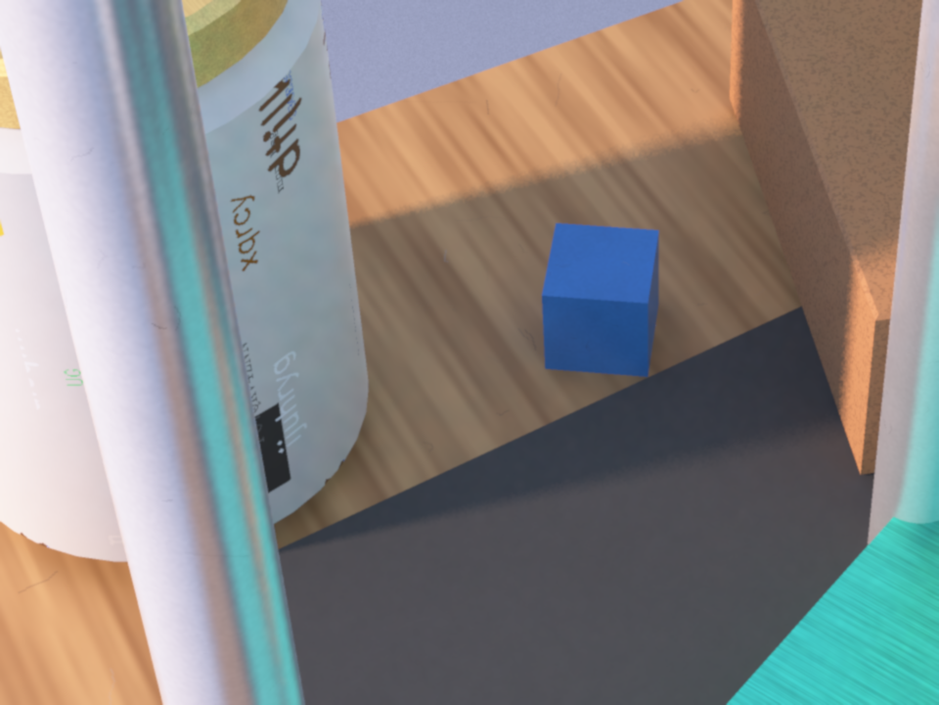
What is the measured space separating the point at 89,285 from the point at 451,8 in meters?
0.543

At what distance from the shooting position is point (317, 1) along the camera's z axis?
0.427 metres

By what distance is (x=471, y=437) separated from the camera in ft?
1.636

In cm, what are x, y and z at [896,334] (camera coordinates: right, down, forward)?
(7.5, -0.3, 42.4)

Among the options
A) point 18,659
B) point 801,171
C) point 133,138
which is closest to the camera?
point 133,138

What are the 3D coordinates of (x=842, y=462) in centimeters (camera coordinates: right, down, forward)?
(7.6, 2.2, 48.7)

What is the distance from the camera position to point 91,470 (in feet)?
1.488

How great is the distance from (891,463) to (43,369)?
0.157 m

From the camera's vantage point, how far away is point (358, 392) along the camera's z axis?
48.8cm

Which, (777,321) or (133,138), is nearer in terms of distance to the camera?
(133,138)

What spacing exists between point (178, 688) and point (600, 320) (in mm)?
236

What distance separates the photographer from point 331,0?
736 mm

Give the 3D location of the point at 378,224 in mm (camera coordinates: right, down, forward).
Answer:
(-21, -29, 545)

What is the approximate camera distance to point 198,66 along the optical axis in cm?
39.9

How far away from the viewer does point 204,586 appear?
0.259m

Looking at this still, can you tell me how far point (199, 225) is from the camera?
0.226 m

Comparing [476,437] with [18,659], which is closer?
[18,659]

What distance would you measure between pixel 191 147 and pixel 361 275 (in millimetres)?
313

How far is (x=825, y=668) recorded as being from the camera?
43.1 centimetres

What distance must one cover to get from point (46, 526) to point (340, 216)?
3.34 inches

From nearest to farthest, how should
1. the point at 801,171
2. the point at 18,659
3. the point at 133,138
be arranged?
the point at 133,138 < the point at 18,659 < the point at 801,171

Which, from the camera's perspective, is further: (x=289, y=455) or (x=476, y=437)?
(x=476, y=437)
